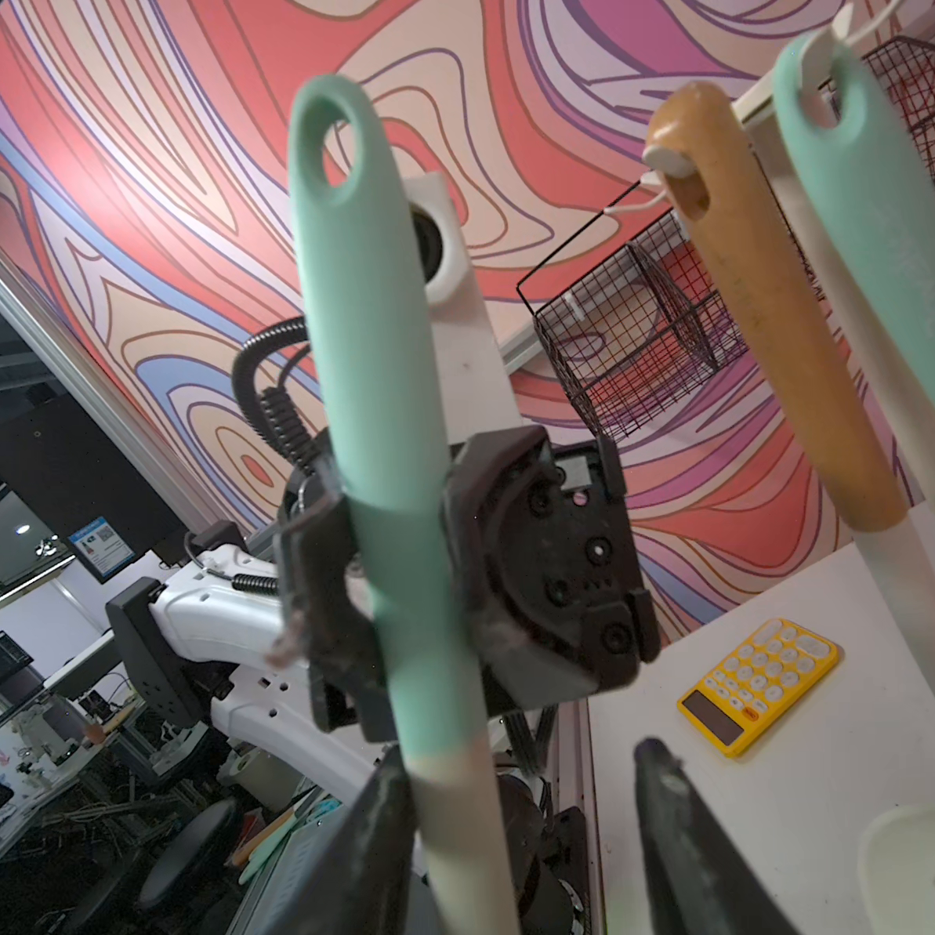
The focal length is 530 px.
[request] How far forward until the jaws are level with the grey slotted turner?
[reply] 2.5 inches
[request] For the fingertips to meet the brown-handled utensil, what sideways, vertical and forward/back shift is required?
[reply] Right: 2.5 inches; up: 2.3 inches; forward: 3.0 inches
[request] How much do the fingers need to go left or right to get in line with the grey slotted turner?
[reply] Right: 3.3 inches
